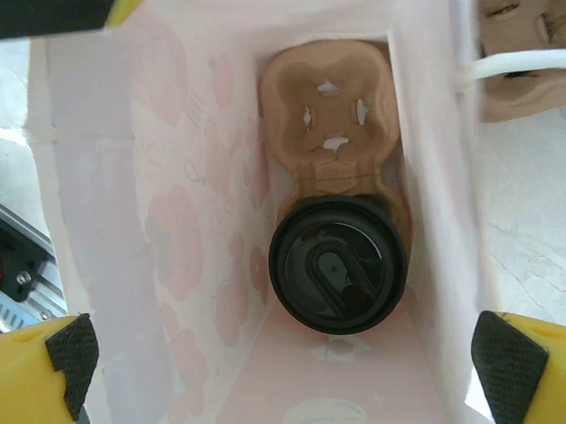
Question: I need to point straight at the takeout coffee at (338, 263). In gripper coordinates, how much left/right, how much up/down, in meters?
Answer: Right: 0.036 meters, then down: 0.075 meters.

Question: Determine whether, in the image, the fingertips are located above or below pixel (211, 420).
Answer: Above.

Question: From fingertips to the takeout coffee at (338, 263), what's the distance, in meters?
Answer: Approximately 0.151 meters.

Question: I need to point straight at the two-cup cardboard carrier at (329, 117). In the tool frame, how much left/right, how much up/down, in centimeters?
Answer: Right: 4.4 centimeters, then down: 2.5 centimeters.

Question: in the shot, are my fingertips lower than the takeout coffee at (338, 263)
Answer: Yes.

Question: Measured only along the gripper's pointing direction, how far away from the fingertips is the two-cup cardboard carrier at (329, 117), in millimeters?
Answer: Approximately 271 millimeters.

